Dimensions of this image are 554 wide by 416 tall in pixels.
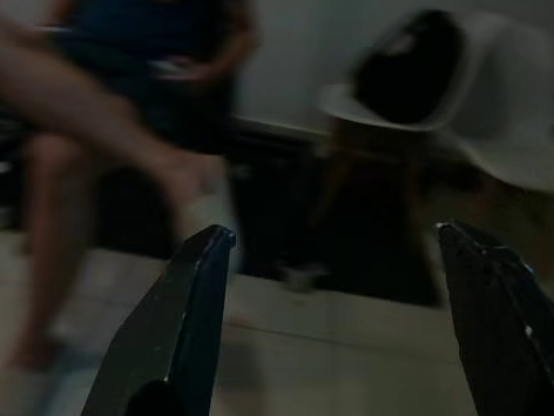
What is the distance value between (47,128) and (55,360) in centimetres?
48.3

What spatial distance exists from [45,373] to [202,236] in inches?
39.65

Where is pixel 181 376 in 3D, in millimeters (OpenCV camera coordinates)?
(-14, 25, 73)

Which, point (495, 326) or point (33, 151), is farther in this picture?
point (33, 151)

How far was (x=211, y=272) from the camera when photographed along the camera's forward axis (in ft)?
0.30

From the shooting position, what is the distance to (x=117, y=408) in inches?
2.61

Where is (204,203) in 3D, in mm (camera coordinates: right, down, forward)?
(-124, -8, 823)

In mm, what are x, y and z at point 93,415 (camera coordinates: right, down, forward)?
(-25, 28, 68)

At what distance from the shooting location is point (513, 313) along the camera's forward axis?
7.7 centimetres

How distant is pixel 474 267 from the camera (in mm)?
90

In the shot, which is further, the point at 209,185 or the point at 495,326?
the point at 209,185

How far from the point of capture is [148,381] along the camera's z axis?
0.224 feet

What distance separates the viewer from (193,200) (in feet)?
2.70

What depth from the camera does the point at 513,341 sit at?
7.6 centimetres

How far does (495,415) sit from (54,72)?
0.89m

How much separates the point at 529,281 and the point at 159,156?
811 mm

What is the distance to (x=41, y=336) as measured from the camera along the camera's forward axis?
37.08 inches

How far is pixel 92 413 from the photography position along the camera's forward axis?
0.224 ft

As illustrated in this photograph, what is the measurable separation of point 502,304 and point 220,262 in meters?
0.05
